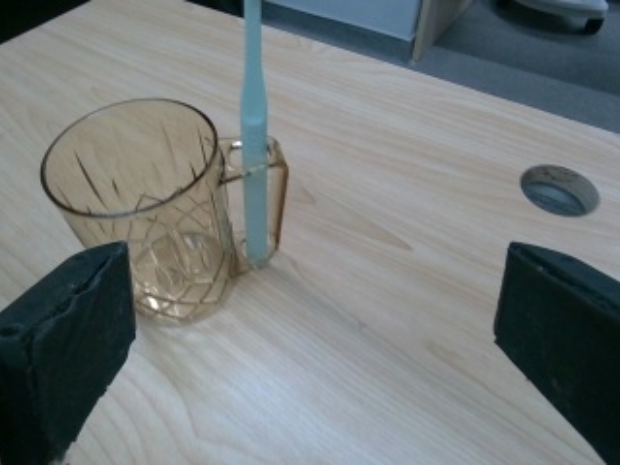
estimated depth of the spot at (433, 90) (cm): 37.9
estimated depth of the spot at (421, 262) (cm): 26.5
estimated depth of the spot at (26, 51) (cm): 43.3
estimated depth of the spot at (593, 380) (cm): 7.2
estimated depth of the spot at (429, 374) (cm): 22.1
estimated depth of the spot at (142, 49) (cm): 43.1
